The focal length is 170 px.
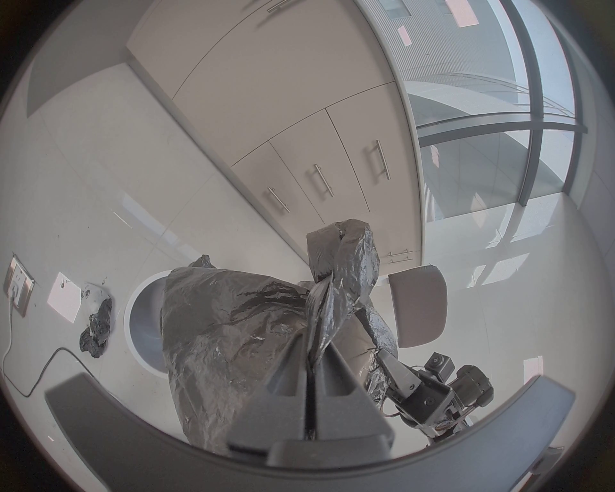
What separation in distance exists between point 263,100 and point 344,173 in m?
0.375

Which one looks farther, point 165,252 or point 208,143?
point 208,143

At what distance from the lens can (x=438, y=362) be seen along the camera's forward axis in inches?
6.05

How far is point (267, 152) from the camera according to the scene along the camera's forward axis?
0.555 meters

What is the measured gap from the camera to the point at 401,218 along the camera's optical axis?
68.3 centimetres

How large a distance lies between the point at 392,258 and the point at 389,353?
0.878 metres

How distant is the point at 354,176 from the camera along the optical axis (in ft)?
1.885

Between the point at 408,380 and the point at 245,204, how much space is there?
89.2 cm

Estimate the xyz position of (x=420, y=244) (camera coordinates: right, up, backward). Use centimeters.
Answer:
(60.8, 1.1, -78.7)

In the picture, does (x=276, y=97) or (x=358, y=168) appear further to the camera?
(x=358, y=168)

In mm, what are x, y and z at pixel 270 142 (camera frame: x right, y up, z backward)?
(-130, 369, -520)

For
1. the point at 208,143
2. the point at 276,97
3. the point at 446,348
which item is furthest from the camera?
the point at 446,348

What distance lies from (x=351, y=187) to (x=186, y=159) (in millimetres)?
699

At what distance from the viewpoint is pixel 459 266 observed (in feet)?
3.210

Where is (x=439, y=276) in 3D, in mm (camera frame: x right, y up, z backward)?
(445, -102, -457)

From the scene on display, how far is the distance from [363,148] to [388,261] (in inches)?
27.67

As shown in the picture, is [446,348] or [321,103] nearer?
[321,103]

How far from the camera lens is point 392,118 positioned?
38.3 cm

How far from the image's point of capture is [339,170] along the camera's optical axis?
1.861ft

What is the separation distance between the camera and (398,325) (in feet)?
1.851

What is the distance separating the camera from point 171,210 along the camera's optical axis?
0.484 m

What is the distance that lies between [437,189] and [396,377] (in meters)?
1.371

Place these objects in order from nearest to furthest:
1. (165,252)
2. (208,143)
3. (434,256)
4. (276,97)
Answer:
(276,97) < (165,252) < (208,143) < (434,256)
